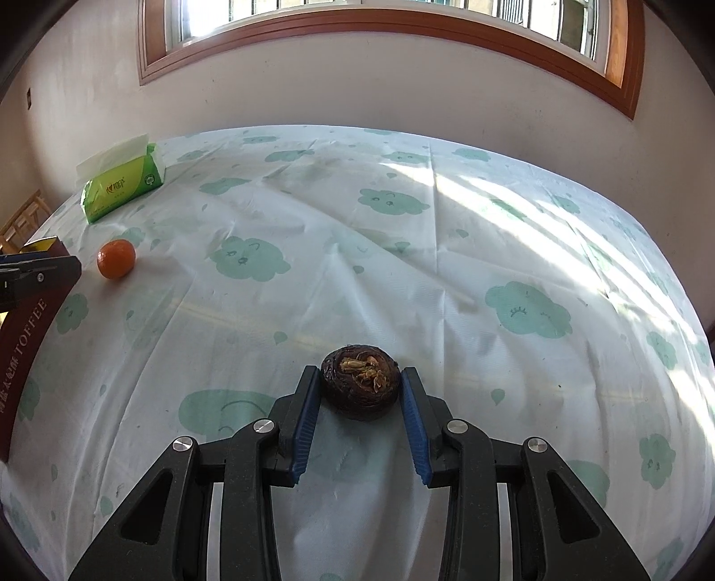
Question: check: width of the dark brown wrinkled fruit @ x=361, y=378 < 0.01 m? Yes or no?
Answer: no

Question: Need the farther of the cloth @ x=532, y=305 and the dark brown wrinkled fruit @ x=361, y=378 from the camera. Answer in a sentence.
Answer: Measured from the camera, the farther of the cloth @ x=532, y=305 and the dark brown wrinkled fruit @ x=361, y=378 is the cloth.

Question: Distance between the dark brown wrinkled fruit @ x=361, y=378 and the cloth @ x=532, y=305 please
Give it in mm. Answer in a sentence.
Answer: A string stretched from the dark brown wrinkled fruit @ x=361, y=378 to the cloth @ x=532, y=305 would measure 132 mm.

